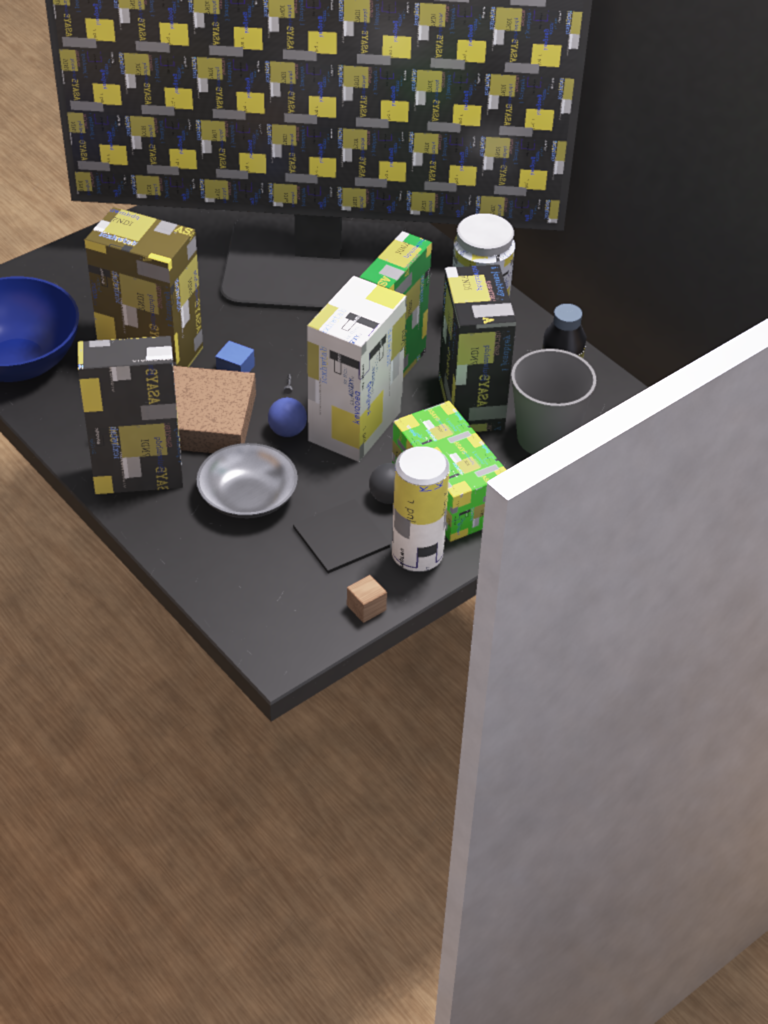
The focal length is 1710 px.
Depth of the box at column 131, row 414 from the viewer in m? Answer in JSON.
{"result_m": 1.73}

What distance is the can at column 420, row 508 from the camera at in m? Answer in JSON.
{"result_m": 1.67}

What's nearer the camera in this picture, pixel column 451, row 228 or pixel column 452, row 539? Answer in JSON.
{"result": "pixel column 452, row 539"}

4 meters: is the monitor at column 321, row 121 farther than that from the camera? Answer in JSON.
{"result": false}

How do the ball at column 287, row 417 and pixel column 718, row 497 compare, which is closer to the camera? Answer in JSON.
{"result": "pixel column 718, row 497"}

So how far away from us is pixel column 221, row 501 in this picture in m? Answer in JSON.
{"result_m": 1.80}

